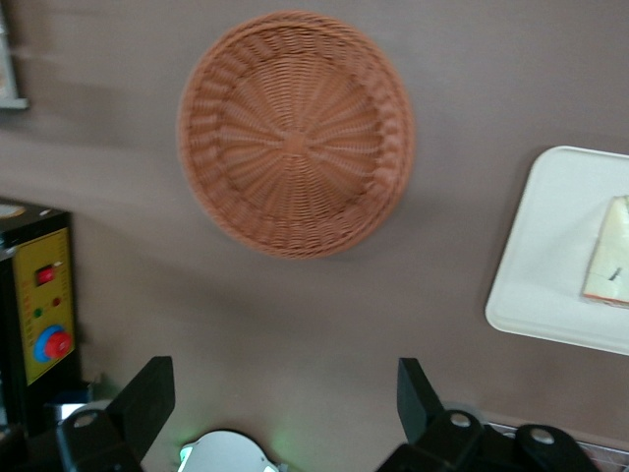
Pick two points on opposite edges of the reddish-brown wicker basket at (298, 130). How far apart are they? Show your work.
Real size ≈ 28.8 cm
Edge pixels: (179, 134), (413, 134)
Size in pixels = 413 - 179 = 234 px
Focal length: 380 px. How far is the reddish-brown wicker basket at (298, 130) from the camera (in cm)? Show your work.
Distance from the camera = focal length × real size / size in pixels = 380 × 28.8 / 234 = 46.8 cm
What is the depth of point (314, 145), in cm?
50.2
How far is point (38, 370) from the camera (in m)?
0.585
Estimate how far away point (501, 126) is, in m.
0.471
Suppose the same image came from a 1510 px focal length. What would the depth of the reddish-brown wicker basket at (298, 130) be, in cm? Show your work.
Distance from the camera = focal length × real size / size in pixels = 1510 × 28.8 / 234 = 185.8 cm
